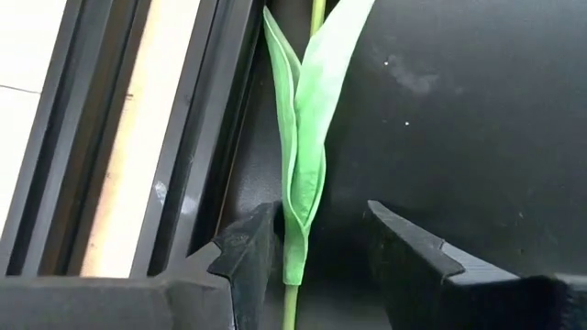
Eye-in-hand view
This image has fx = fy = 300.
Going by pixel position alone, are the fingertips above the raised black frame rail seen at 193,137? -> no
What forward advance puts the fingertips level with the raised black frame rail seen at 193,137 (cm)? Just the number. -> 2.6
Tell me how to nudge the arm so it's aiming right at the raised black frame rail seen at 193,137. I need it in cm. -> left 5.3, up 2.5
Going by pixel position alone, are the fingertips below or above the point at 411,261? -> above
